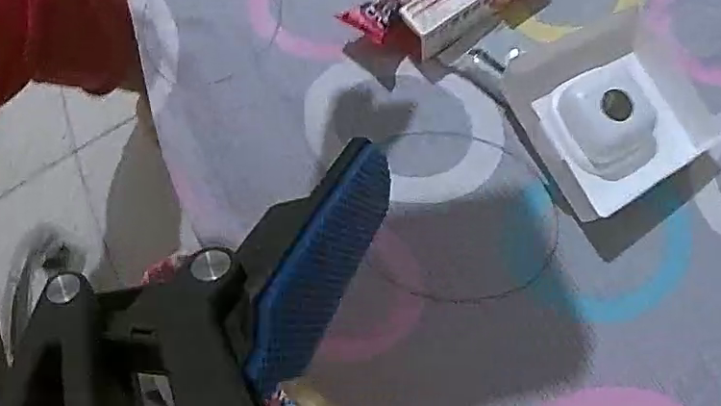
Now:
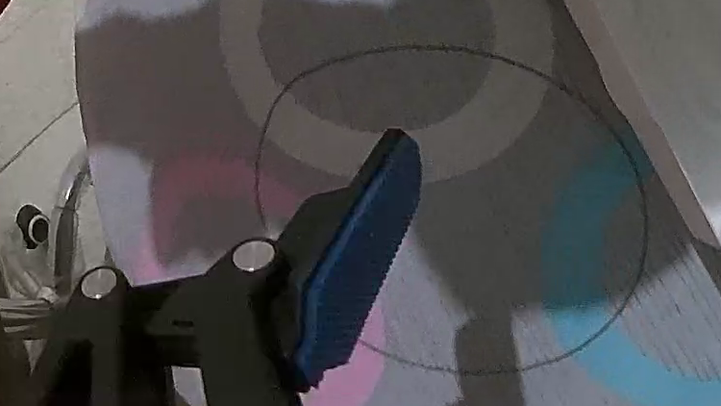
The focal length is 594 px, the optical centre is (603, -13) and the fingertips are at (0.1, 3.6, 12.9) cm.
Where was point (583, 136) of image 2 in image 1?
[522, 178]
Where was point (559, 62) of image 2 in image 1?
[508, 141]
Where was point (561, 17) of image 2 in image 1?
[509, 119]
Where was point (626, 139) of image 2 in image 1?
[545, 178]
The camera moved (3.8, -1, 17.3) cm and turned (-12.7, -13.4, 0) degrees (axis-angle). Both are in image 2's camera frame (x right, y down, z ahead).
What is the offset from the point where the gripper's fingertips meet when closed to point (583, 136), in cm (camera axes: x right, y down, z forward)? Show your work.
In image 1: (522, 178)
Lens distortion: too large to triangulate
Depth ≈ 17.0 cm
Right of the camera = (x - centre x) × depth / focal length = (583 - 603) × 17.0 / 594 = -0.6 cm
Down from the camera = (y - centre y) × depth / focal length = (136 - (-13)) × 17.0 / 594 = 4.3 cm
From the fingertips = (right, down, depth) - fingertips = (-0.6, 4.3, 17.0) - (0.1, 3.6, 12.9) = (-0.7, 0.7, 4.1) cm
Is that point where the fingertips would close? no
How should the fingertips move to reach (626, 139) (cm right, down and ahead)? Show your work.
In image 1: (545, 178)
Lens distortion: too large to triangulate
Depth ≈ 17.0 cm
Right of the camera ≈ 0.7 cm
Down from the camera ≈ 4.5 cm
From the fingertips = (right, down, depth) - fingertips = (0.7, 4.5, 17.0) - (0.1, 3.6, 12.9) = (0.6, 0.9, 4.1) cm
Is that point where the fingertips would close? no
